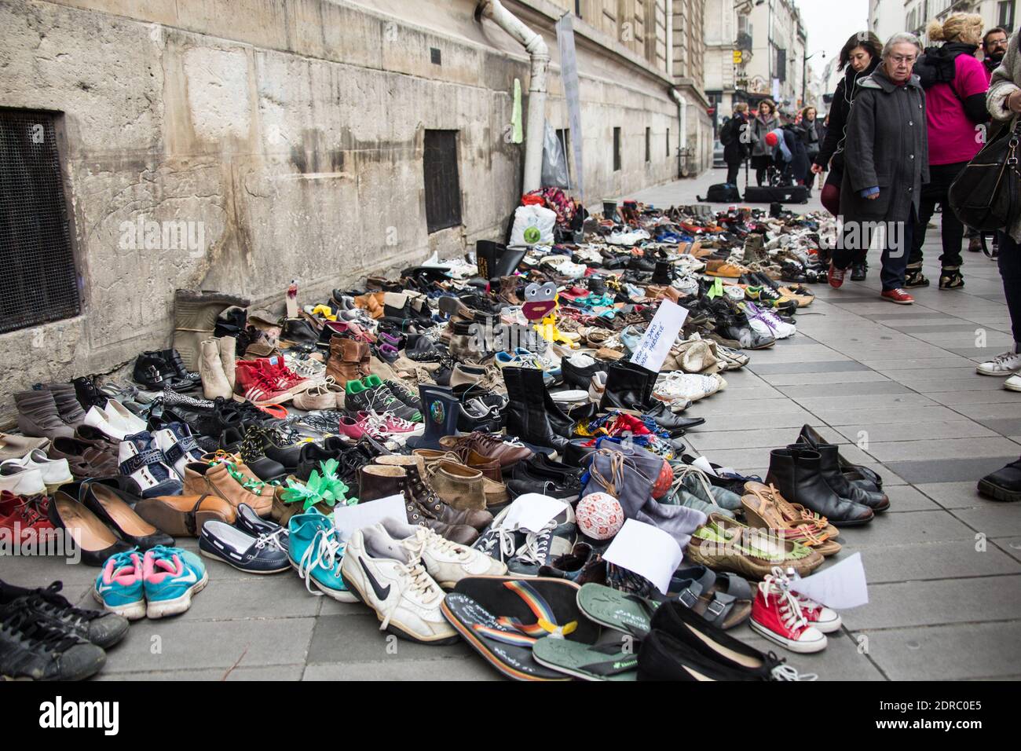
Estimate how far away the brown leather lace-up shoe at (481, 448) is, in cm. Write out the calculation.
Edges: (445, 437), (528, 459)
Real span parallel to the image plane: about 36.9 cm
Span in the image = sqrt((528 - 445)^2 + (459 - 437)^2) = 86 px
Focal length: about 850 px
Distance = focal length * real span / span in the image = 850 * 36.9 / 86 = 364.7 cm
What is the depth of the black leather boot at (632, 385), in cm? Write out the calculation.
Edges: (606, 371), (656, 379)
Real span parallel to the image plane: about 27.8 cm
Span in the image = sqrt((656 - 606)^2 + (379 - 371)^2) = 51 px
Distance = focal length * real span / span in the image = 850 * 27.8 / 51 = 463.3 cm
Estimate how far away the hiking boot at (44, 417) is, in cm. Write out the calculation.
Edges: (19, 427), (73, 427)
Real span parallel to the image plane: about 25.9 cm
Span in the image = 73 - 19 = 54 px
Distance = focal length * real span / span in the image = 850 * 25.9 / 54 = 407.7 cm
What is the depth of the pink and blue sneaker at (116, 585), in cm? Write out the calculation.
Edges: (129, 550), (129, 620)
Real span parallel to the image plane: about 22.7 cm
Span in the image = 620 - 550 = 70 px
Distance = focal length * real span / span in the image = 850 * 22.7 / 70 = 275.6 cm
